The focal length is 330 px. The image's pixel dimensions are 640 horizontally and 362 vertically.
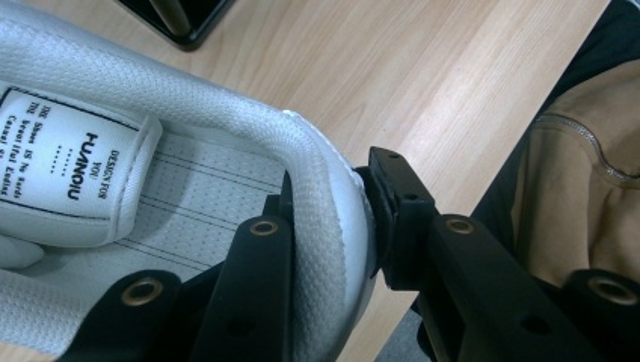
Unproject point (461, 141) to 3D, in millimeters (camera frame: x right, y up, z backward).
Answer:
(115, 33, -267)

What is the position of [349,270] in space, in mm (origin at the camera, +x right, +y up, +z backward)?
(7, -21, -76)

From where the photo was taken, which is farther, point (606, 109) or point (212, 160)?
point (606, 109)

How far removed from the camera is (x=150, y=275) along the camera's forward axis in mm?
65

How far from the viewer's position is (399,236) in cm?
8.3

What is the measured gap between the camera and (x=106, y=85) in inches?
3.74

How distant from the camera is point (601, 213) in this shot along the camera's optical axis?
302 mm

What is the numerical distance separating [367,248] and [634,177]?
349 mm

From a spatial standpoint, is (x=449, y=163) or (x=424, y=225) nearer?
(x=424, y=225)

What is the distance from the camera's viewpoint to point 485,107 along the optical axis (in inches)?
10.61

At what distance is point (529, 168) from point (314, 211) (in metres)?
0.334

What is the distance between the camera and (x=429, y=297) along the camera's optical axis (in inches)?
3.13

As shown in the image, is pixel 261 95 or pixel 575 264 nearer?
pixel 261 95

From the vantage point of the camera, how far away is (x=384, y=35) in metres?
0.258

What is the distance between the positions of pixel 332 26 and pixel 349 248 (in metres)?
0.223

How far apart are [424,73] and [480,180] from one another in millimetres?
99

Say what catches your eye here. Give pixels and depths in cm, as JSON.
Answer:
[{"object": "tongue label", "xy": [71, 154], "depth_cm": 11.8}, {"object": "padded collar", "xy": [325, 196], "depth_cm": 8.3}]

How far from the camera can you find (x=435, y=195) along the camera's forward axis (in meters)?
0.265
